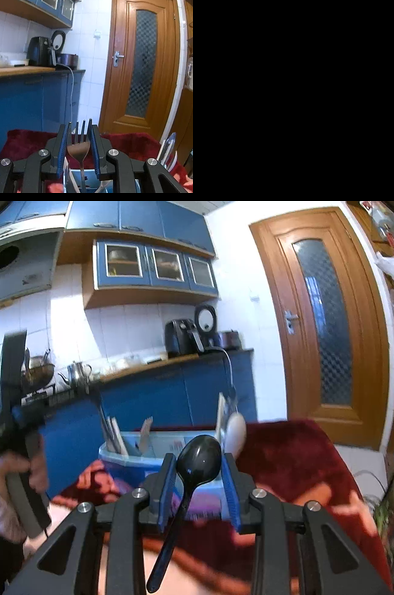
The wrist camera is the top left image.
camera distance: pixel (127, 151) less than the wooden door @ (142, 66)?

Yes

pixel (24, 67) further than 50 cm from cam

Yes

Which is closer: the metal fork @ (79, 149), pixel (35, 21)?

Going with the metal fork @ (79, 149).

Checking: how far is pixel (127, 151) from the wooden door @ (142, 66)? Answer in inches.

About 45.9 in.

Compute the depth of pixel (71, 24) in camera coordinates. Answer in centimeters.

The depth is 139.9 cm.

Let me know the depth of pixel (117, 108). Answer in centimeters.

Depth: 150.9 cm.

